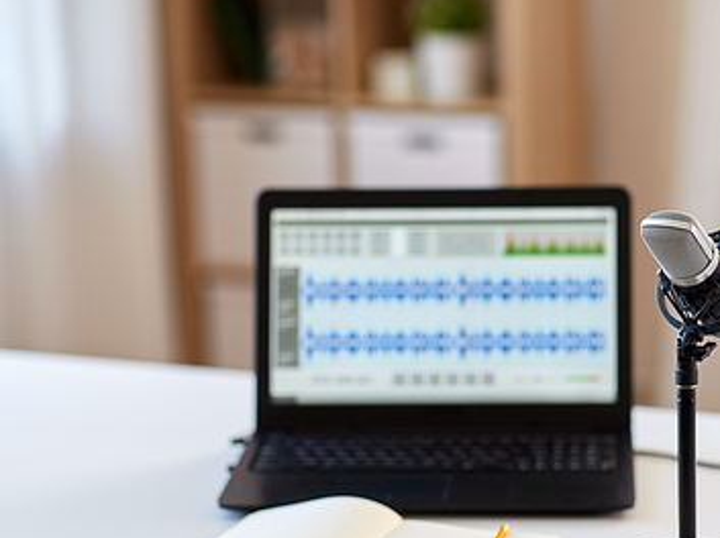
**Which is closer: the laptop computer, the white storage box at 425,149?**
The laptop computer

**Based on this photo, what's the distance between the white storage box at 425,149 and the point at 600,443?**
1.7 m

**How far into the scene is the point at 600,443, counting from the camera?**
1.6 m

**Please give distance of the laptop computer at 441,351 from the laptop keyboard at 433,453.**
0.1 m

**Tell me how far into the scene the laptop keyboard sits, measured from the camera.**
1.6 m

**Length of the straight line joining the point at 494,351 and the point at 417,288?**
0.1 m

